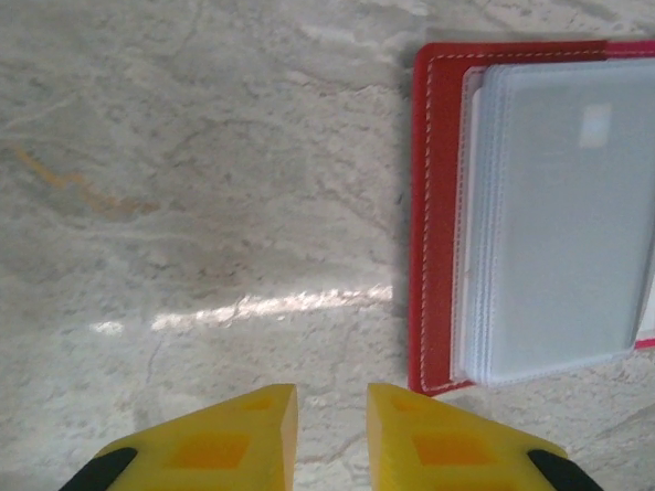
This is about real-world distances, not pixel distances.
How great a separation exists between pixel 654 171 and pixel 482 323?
0.067 m

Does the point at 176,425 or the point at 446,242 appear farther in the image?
the point at 446,242

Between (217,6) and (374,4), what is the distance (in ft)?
0.125

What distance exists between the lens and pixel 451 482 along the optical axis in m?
0.057

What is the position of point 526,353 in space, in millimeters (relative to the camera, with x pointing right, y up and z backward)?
(63, -34, -136)

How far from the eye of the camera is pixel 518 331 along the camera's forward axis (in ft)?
0.440

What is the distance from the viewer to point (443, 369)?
137 millimetres

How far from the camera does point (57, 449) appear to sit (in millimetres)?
125

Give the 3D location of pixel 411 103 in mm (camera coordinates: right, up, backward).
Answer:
(23, 38, -116)

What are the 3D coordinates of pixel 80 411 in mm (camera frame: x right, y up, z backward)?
(-71, -48, -123)

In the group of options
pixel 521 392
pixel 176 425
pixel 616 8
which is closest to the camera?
pixel 176 425

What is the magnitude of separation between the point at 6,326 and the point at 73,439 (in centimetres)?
4.0

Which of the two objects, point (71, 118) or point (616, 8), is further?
point (616, 8)

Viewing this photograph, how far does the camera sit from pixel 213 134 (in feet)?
0.353

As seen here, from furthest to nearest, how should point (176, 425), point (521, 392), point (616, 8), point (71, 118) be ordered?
1. point (521, 392)
2. point (616, 8)
3. point (71, 118)
4. point (176, 425)

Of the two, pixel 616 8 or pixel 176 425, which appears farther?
pixel 616 8

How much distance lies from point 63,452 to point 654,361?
21.1cm

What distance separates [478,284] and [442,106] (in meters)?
0.052

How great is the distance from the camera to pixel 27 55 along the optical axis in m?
0.094

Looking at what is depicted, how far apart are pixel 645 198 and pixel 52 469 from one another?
0.195m

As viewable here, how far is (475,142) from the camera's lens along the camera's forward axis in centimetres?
11.5

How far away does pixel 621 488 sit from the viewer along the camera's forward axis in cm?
19.0

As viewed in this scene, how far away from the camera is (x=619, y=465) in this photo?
0.184 metres
